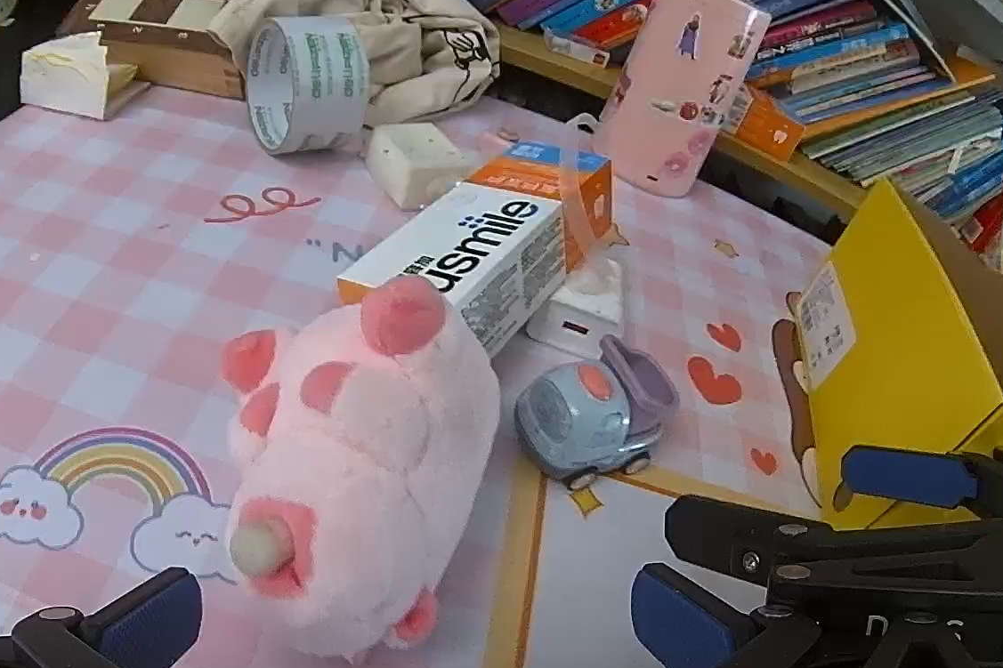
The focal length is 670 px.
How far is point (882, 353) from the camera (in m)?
0.272
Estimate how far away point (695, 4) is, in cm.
35.0
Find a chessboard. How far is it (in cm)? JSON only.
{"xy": [152, 4], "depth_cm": 36.7}
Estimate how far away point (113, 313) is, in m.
0.262
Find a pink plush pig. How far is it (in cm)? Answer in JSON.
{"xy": [365, 425], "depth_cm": 16.7}
